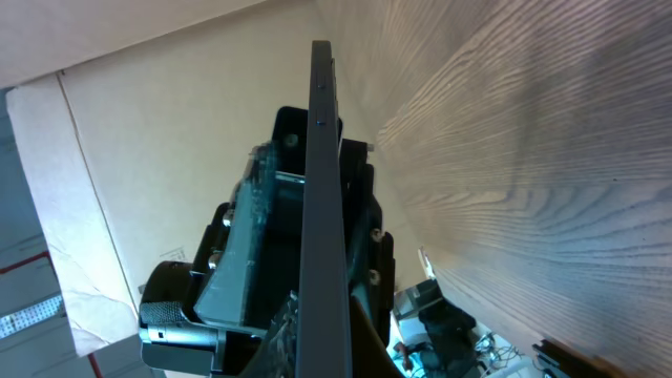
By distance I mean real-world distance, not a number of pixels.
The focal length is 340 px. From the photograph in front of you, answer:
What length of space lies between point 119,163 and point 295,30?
0.54 m

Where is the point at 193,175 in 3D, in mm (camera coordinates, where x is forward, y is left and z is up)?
(827, 339, 27)

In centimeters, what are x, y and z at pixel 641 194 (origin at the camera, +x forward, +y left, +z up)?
(22.9, -20.9, -0.5)

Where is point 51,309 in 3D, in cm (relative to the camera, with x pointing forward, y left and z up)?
(167.4, 139.4, -60.6)

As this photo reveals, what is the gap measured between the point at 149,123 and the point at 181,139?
8.6cm

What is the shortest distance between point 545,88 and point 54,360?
2.28 metres

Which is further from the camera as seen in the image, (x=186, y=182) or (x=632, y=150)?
(x=186, y=182)

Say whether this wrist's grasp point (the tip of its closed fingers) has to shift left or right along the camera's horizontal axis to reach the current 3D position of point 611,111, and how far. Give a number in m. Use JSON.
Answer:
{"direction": "right", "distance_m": 0.186}

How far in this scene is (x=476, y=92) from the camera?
36.3 cm

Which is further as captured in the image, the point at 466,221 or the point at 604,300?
the point at 466,221

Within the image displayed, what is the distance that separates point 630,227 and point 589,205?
0.108 ft

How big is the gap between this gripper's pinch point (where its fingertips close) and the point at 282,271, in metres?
0.07

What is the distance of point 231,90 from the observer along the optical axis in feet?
2.77

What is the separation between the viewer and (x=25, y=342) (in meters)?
1.66

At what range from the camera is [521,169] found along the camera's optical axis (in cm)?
34.1

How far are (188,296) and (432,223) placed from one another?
590 millimetres

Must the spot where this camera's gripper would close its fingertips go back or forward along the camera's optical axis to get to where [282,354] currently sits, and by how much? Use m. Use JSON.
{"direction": "back", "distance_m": 0.033}

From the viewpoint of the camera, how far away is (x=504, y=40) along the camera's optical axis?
0.29 meters

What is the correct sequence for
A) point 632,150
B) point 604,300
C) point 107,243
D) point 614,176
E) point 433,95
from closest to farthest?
point 632,150 → point 614,176 → point 604,300 → point 433,95 → point 107,243

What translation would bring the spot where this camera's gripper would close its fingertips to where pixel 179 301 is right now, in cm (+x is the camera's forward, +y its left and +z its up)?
(12.0, 9.7, -3.8)

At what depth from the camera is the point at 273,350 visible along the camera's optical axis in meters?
0.06

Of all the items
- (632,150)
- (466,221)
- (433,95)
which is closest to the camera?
(632,150)

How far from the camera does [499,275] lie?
0.49 meters

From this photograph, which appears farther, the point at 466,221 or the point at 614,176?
the point at 466,221

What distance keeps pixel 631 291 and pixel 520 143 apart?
0.15 m

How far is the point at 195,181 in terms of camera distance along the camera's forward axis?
826mm

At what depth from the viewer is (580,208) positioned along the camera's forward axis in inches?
11.27
